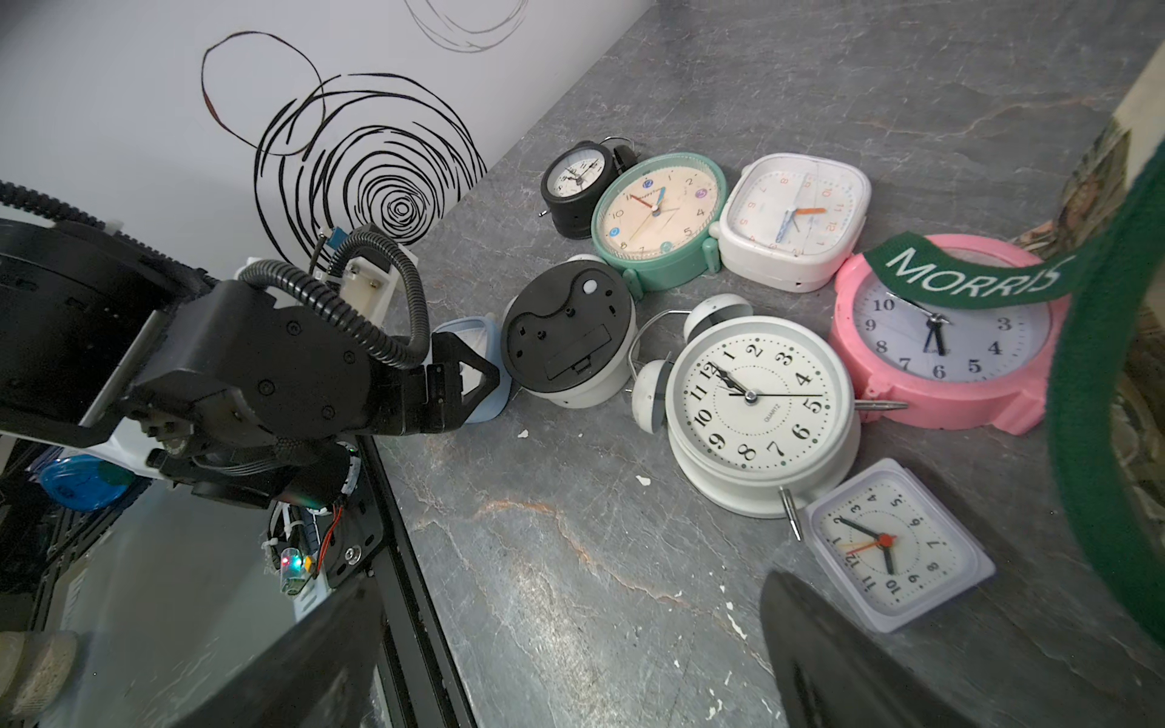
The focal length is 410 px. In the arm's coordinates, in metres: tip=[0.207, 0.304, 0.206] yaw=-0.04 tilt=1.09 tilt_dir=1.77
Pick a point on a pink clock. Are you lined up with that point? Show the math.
Pink clock: at (965, 362)
Spot straight below the gripper: (707, 627)
Error right in the image ≈ 0.165 m
Error up in the image ≈ 0.116 m
Image right, in the arm's axes = (cos(yaw), sin(yaw)) = (cos(-0.04), sin(-0.04)) = (0.999, -0.040)
Image up, in the arm's axes = (-sin(yaw), cos(yaw)) = (0.040, 0.999)
Move = error right · image right + error up · image up = 0.165 · (0.999, -0.040) + 0.116 · (0.040, 0.999) = (0.169, 0.109) m
Target = tip + move = (0.207, 0.304) + (0.169, 0.109) = (0.376, 0.413) m
Distance to move = √(0.169² + 0.109²) = 0.201 m
Lined up (within 0.02 m)? 0.201 ≥ 0.02, so no
